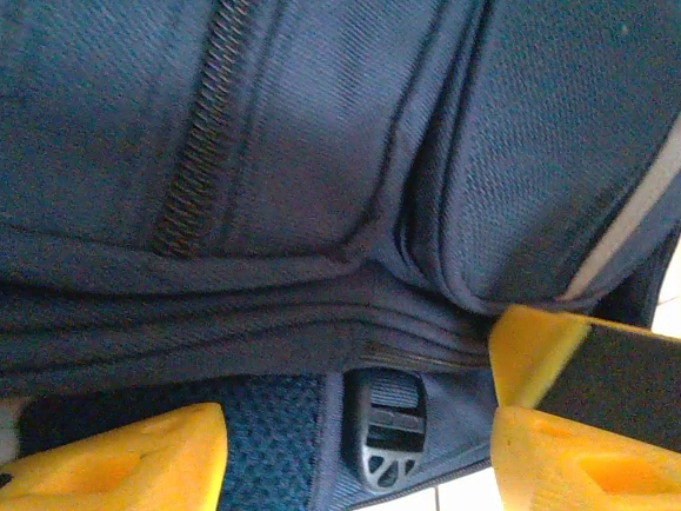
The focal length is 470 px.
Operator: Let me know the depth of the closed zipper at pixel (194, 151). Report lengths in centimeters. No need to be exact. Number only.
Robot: 7
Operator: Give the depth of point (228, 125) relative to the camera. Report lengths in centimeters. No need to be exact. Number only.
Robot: 7
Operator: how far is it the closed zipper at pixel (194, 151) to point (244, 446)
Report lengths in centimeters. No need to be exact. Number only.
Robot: 6
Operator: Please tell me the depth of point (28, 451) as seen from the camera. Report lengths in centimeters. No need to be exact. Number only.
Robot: 8
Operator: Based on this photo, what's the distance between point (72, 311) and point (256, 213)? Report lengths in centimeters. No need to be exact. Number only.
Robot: 3
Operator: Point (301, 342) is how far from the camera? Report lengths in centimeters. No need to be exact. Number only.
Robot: 10
